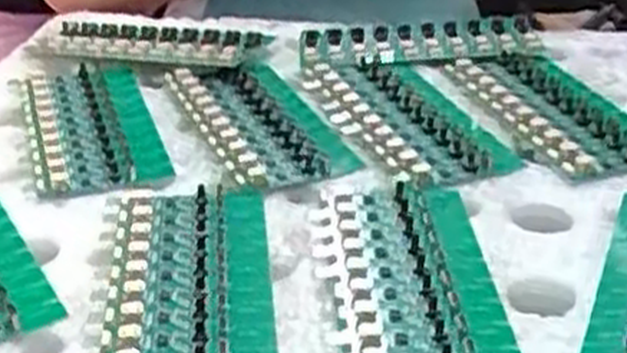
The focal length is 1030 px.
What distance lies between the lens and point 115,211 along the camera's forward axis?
0.44 metres

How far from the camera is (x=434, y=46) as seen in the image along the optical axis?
0.59 m

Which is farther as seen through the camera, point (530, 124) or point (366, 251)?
point (530, 124)

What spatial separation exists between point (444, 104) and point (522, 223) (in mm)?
118

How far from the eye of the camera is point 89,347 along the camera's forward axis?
1.203ft

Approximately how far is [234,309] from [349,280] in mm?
46

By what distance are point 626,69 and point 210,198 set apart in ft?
0.86

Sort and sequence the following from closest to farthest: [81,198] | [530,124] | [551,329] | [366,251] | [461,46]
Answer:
[551,329]
[366,251]
[81,198]
[530,124]
[461,46]

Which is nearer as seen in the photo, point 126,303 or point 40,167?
point 126,303

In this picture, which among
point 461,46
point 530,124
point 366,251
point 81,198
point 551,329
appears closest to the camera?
point 551,329

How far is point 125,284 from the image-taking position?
394 millimetres

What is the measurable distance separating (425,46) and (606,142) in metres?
0.15

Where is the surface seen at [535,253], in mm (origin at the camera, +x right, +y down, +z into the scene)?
(91, 31, 420)

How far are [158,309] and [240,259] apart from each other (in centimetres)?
4.4

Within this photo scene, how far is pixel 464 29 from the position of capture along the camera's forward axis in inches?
24.49

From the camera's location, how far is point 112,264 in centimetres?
40.5

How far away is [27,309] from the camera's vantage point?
0.40m

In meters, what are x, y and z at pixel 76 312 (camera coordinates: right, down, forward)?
(-0.089, 0.051, 0.386)

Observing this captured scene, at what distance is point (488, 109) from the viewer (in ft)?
1.73

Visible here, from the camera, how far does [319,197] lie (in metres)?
0.45

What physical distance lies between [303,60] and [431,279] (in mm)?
225

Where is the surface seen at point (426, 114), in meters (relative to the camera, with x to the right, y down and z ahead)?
(0.057, -0.031, 0.518)

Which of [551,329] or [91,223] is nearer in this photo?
[551,329]
